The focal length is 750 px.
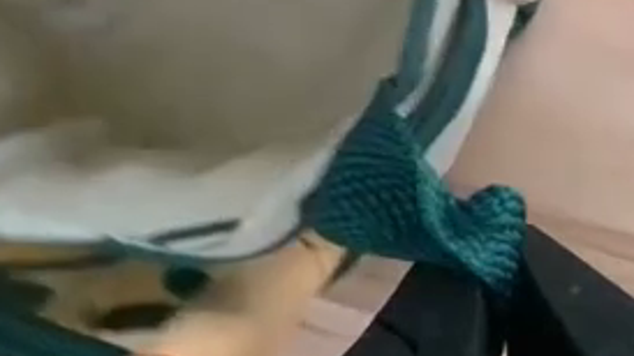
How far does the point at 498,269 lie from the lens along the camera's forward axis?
8.9 centimetres

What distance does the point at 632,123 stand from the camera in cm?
23.6

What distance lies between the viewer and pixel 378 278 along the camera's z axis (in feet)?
0.872

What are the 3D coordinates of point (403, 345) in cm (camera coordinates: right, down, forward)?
(0.8, 1.5, 6.9)

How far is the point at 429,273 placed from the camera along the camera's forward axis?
87 mm

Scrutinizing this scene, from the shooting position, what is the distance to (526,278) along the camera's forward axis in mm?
85

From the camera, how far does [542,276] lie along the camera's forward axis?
3.29 inches

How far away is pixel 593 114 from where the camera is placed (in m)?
0.240

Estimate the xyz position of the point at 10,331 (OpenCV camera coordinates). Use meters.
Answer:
(-0.057, 0.029, 0.155)

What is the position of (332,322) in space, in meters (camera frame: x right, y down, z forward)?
(0.007, 0.051, 0.272)

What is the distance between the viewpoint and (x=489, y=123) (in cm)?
25.0

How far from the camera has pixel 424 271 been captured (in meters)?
0.088
